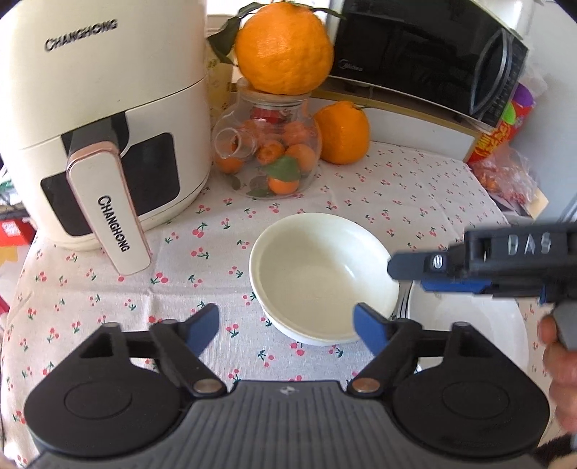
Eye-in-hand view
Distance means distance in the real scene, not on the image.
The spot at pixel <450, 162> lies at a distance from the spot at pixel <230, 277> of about 55 cm.
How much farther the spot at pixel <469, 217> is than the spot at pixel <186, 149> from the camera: 16 cm.
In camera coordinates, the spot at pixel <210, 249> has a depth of 26 cm.
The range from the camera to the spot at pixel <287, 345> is 21 cm.
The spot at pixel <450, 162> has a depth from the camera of 51 cm.
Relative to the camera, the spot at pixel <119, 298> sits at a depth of 21 cm.
